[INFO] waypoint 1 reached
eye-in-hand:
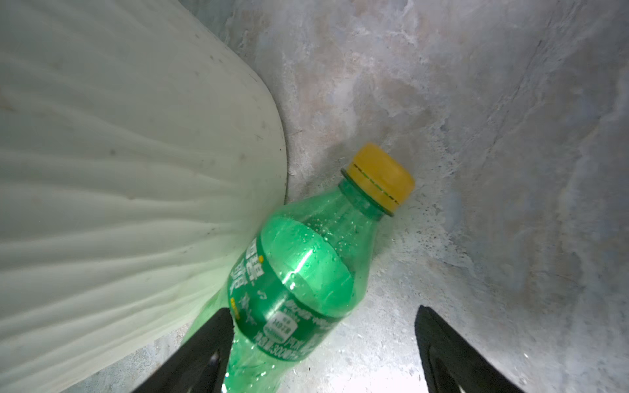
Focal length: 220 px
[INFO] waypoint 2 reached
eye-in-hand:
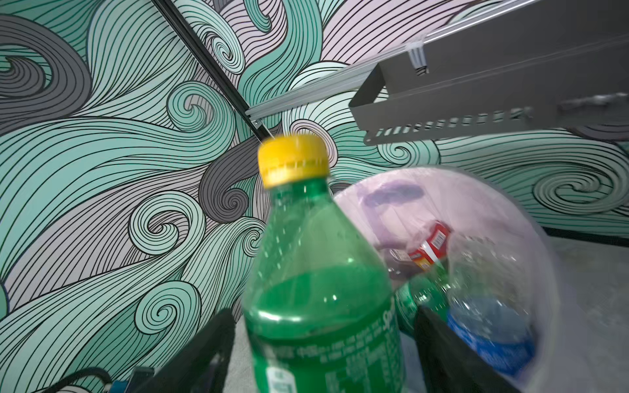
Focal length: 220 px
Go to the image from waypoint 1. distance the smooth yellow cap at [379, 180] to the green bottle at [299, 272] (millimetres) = 49
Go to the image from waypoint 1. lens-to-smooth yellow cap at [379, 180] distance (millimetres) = 95
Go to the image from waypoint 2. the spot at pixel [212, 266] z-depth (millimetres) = 680
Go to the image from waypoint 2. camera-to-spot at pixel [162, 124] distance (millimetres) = 570
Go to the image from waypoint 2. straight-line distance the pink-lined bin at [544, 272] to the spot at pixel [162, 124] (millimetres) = 738
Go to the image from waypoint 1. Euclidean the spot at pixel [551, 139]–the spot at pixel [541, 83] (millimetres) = 26
